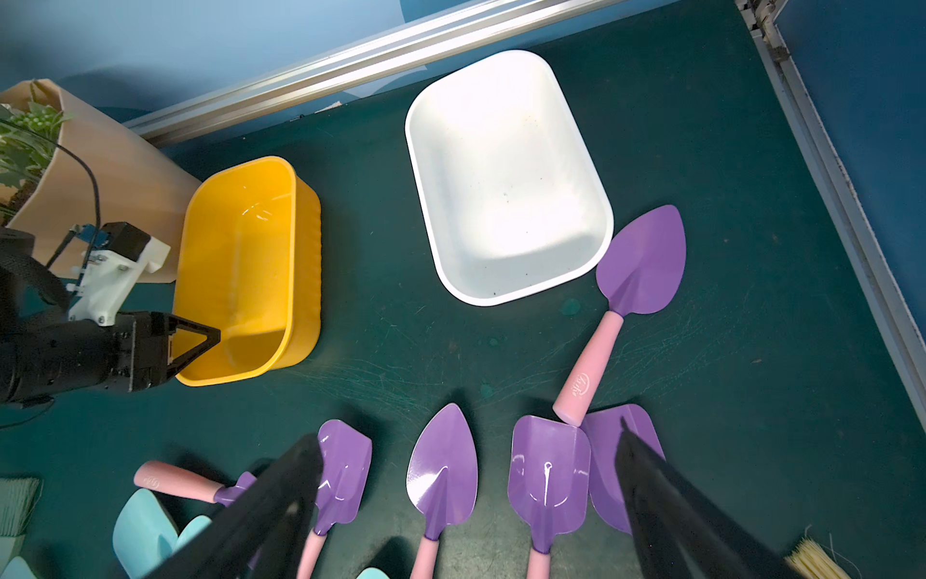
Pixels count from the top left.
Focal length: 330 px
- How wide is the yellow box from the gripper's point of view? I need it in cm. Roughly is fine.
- Around 17 centimetres
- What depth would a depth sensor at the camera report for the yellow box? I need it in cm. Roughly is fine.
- Around 44 centimetres
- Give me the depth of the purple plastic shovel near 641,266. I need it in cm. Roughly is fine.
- Around 32 centimetres
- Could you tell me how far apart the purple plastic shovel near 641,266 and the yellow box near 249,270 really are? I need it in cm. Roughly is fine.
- Around 48 centimetres
